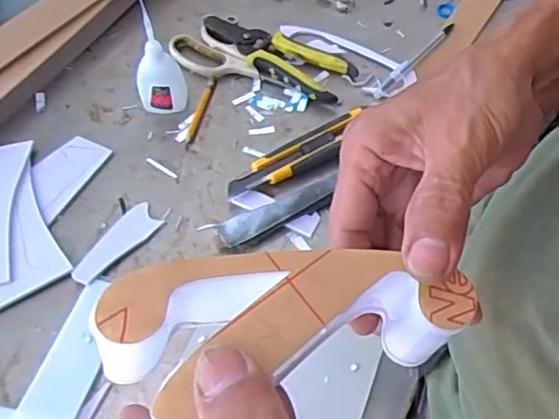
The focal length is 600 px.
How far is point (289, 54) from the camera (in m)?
0.62
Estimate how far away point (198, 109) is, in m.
0.59
